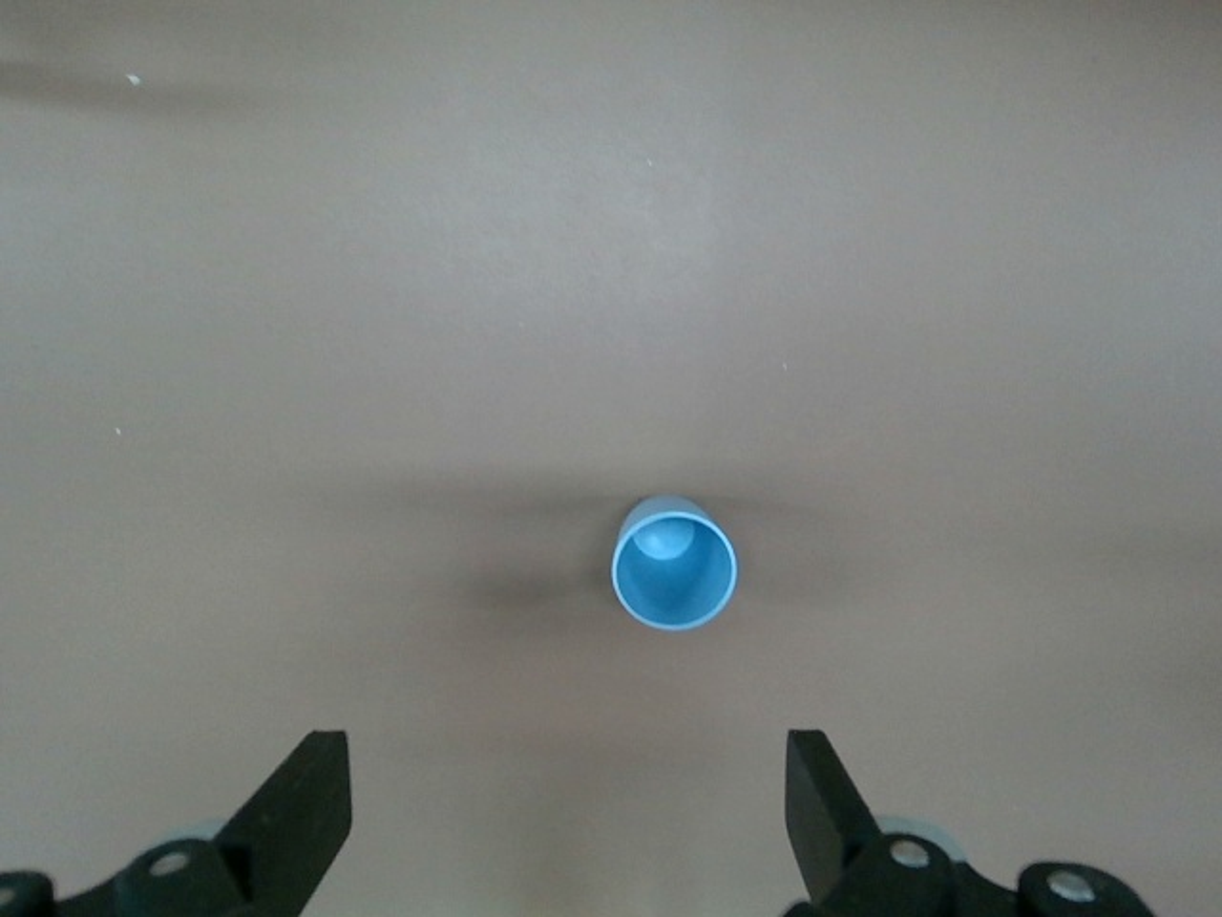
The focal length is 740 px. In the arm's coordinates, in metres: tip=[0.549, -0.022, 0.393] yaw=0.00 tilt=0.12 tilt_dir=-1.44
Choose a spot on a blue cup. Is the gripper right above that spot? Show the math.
Blue cup: at (673, 570)
Spot straight below the gripper: (594, 439)
Error right in the picture ≈ 0.056 m
Error up in the picture ≈ -0.095 m
Picture right, in the arm's axes = (cos(yaw), sin(yaw)) = (cos(0.00), sin(0.00)) = (1.000, 0.000)
Picture up, in the arm's axes = (-sin(yaw), cos(yaw)) = (0.000, 1.000)
Move = error right × picture right + error up × picture up = 0.056 × (1.000, 0.000) + (-0.095) × (0.000, 1.000) = (0.056, -0.095) m
New position = tip + move = (0.549, -0.022) + (0.056, -0.095) = (0.605, -0.117) m
Length of the move = √(0.056² + (-0.095)²) = 0.110 m
Lined up (within 0.02 m)? 0.110 ≥ 0.02, so no
